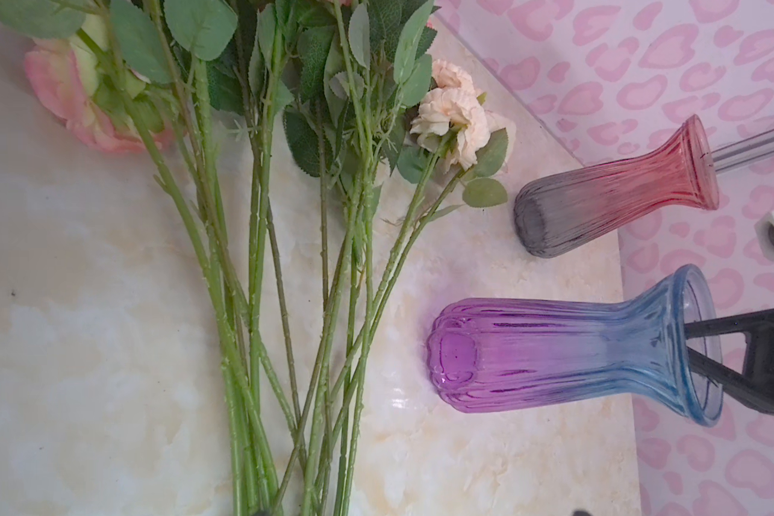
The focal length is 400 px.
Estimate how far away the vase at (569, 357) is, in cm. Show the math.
Actual size: about 21.5 cm
Opposite edges: (429, 371), (687, 346)
Size in pixels = sqrt((687 - 429)^2 + (371 - 346)^2) = 259 px
Distance = focal length * actual size / size in pixels = 400 * 21.5 / 259 = 33.2 cm
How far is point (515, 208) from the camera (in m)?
0.56
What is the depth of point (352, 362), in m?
0.34
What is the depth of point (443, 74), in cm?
40.7
